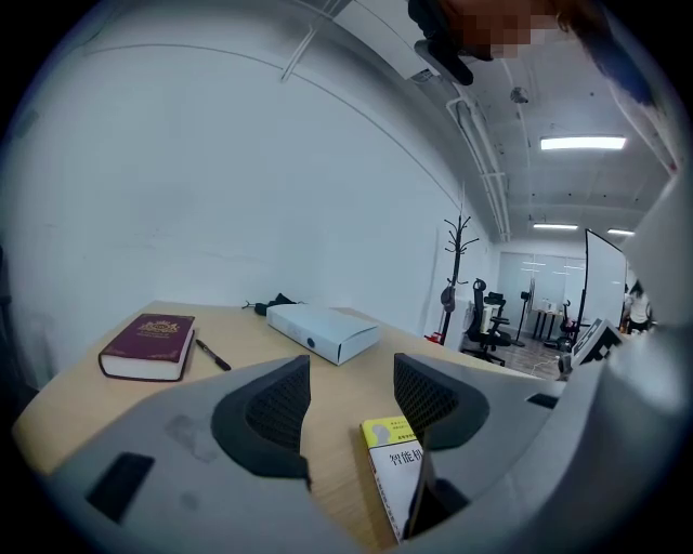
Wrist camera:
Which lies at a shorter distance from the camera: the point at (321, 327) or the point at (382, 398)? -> point at (382, 398)
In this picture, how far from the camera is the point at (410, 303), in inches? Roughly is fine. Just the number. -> 55
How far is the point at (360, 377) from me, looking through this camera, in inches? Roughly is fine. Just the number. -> 13
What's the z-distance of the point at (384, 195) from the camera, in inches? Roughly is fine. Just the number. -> 42
